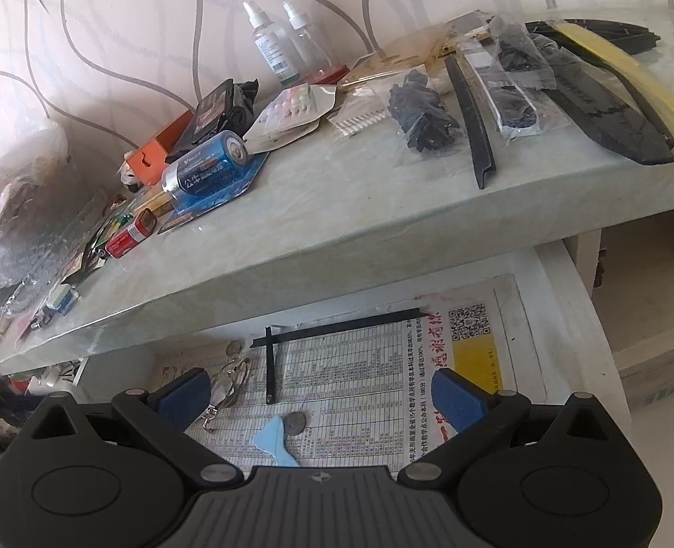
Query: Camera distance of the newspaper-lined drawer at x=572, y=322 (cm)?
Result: About 12.3 centimetres.
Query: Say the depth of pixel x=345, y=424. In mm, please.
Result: About 236 millimetres.
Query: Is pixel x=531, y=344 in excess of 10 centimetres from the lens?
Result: Yes.
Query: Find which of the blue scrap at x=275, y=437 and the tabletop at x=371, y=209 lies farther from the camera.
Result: The blue scrap.
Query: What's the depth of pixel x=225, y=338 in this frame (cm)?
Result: About 35.1 centimetres.
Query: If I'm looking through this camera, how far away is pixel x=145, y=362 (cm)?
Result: About 37.8 centimetres.
